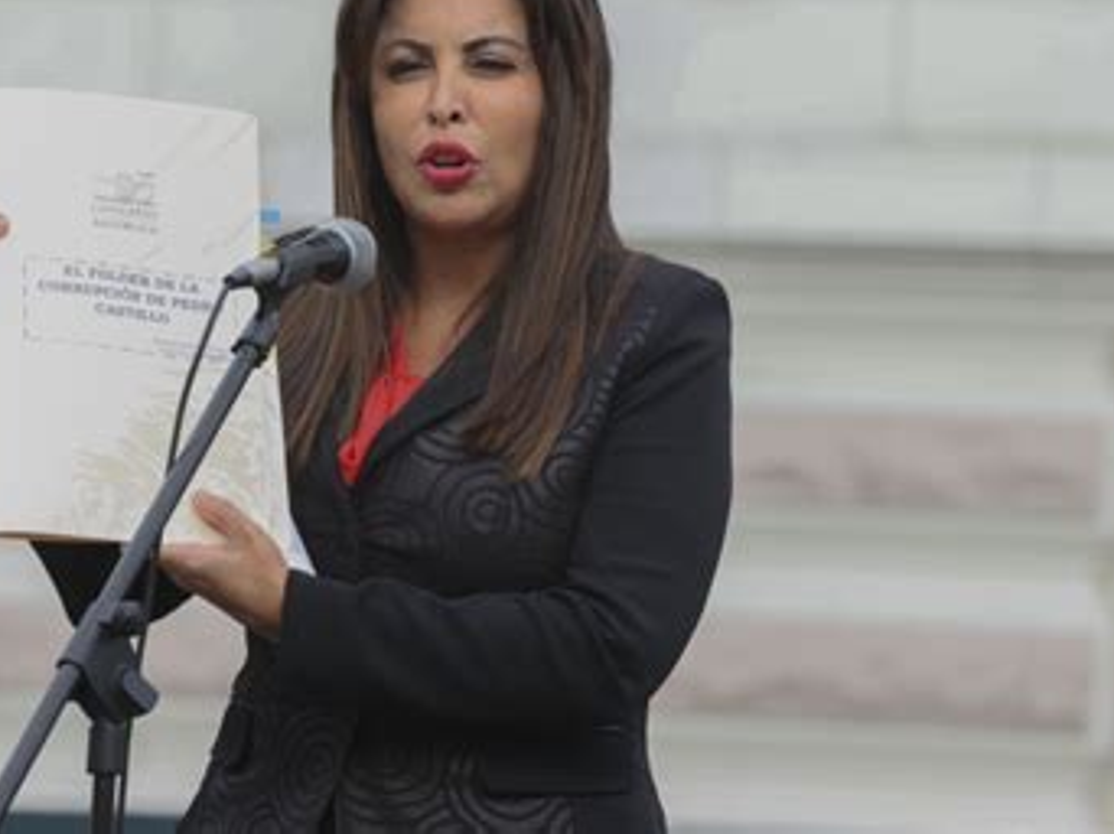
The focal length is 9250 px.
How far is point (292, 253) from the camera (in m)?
7.93
